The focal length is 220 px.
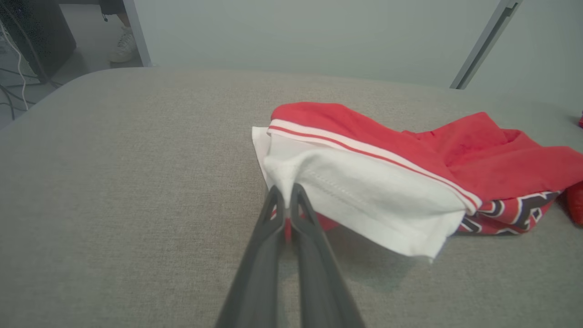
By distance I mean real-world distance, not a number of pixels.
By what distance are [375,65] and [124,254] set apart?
75.4 cm

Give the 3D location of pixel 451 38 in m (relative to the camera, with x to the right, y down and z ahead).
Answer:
(0.466, -0.393, 0.626)

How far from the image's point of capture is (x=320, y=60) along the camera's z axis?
0.665m

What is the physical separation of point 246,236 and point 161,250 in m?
0.061

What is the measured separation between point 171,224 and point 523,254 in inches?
11.58

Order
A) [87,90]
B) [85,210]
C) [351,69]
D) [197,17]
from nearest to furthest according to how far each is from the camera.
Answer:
1. [85,210]
2. [87,90]
3. [197,17]
4. [351,69]

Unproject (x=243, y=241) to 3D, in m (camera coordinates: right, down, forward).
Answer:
(-0.036, 0.051, 0.169)

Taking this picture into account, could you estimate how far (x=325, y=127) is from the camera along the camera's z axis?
17.7 cm

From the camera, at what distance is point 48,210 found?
0.172 meters

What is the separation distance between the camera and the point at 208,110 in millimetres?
275

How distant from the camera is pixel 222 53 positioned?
25.30 inches

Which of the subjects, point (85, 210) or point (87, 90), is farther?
point (87, 90)

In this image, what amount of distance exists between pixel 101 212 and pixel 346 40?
2.240 ft

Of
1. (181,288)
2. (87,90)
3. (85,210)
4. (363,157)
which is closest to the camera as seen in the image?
(363,157)

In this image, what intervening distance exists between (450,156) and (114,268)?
319mm

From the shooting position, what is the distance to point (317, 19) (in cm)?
58.7

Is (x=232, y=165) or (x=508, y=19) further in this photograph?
(x=508, y=19)

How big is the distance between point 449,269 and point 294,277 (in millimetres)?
121

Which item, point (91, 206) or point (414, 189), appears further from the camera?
point (91, 206)

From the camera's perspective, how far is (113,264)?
151 millimetres

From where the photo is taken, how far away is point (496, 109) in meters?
0.369

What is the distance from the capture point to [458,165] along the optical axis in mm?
223

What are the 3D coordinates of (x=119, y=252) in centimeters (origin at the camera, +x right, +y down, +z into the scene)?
(-12.2, 5.6, 15.6)
